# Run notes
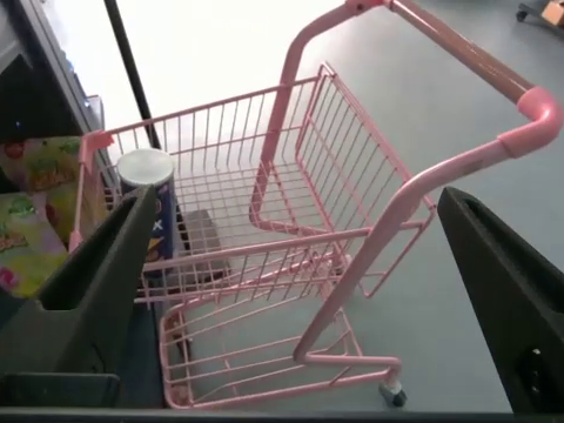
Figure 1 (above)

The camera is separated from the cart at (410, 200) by 0.44 meters.
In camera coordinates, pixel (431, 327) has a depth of 1.26 meters.
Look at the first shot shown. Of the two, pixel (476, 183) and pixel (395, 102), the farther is pixel (395, 102).
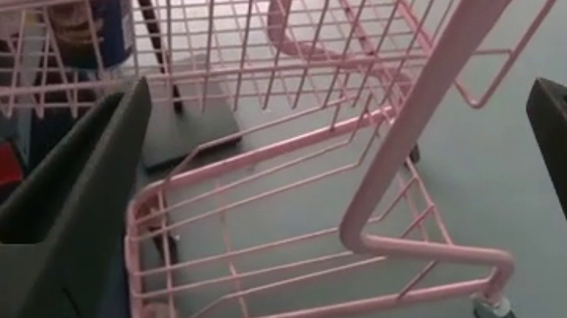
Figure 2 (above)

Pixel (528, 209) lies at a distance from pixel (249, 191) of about 0.59 meters.
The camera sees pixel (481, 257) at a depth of 0.73 meters.
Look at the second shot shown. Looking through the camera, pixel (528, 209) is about 1.09 meters away.
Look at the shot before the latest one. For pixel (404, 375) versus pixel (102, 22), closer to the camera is pixel (404, 375).
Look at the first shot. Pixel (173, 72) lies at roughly 2.23 meters from the camera.
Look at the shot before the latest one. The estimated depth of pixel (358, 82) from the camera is 2.15 meters.
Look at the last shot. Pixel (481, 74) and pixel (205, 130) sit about 0.71 meters from each other.
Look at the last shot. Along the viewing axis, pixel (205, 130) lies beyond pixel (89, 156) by 1.07 meters.
